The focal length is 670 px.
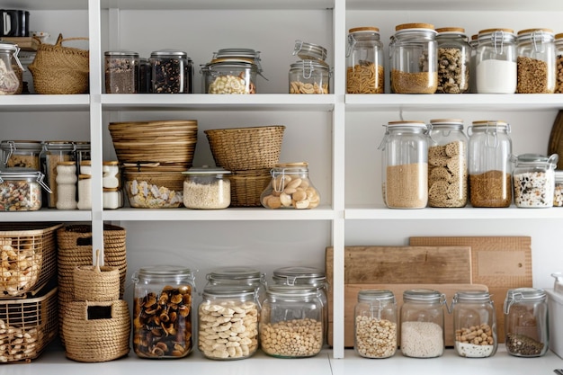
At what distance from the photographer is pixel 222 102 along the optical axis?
2.07 m

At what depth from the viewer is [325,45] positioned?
2.39m

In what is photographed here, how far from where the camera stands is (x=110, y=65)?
6.91 ft

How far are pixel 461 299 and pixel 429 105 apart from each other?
630 millimetres

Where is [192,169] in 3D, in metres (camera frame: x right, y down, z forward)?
(-0.28, -0.06, 2.12)

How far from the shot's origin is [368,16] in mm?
2395

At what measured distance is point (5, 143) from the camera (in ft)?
7.28

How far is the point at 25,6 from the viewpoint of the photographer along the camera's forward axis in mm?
2330

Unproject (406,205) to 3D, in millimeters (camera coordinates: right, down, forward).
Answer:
(383, 55, 2078)

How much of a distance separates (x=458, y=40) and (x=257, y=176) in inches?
30.2

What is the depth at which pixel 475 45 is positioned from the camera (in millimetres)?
2166

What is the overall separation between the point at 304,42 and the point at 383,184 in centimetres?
54

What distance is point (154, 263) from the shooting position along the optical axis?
7.95 ft

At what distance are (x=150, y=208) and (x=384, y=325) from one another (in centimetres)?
83

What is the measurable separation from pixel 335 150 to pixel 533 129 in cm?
81

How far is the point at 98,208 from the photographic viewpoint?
2084 mm

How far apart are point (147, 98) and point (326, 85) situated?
563 mm

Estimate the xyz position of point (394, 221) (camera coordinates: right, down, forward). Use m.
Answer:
(0.41, 0.12, 2.43)
